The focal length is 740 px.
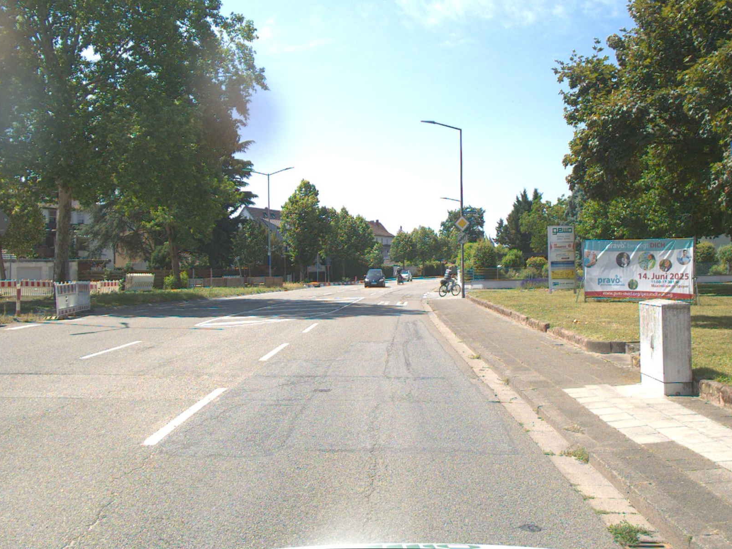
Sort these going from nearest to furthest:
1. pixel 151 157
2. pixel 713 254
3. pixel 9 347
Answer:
pixel 9 347, pixel 151 157, pixel 713 254

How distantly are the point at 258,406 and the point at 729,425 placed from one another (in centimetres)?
479

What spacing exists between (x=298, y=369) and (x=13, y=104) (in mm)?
20220

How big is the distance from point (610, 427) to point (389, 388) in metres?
3.33

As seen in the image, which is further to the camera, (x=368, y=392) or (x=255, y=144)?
(x=255, y=144)

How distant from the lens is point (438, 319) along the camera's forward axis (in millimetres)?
24479

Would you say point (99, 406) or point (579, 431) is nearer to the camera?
point (579, 431)

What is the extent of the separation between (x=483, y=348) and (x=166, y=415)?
24.5 feet

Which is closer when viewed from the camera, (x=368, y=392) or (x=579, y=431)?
(x=579, y=431)

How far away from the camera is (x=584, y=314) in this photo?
18.0 metres

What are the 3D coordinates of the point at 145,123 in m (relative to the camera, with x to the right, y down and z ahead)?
(-8.12, -5.32, 27.41)

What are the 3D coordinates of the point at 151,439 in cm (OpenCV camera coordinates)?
(-191, 140, 665)

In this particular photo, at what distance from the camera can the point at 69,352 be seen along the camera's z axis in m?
13.5

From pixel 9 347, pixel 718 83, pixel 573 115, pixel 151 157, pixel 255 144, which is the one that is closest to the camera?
pixel 718 83

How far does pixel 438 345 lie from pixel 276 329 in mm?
5488

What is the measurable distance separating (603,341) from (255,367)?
5753 mm

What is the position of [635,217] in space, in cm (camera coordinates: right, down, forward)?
(1119, -226, 3042)

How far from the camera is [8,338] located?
16069mm

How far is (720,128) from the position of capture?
39.1 feet

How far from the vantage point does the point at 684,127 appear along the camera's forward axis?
14.9 meters

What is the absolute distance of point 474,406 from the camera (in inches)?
330

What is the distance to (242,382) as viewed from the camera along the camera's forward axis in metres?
10.0

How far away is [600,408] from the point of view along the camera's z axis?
771 cm
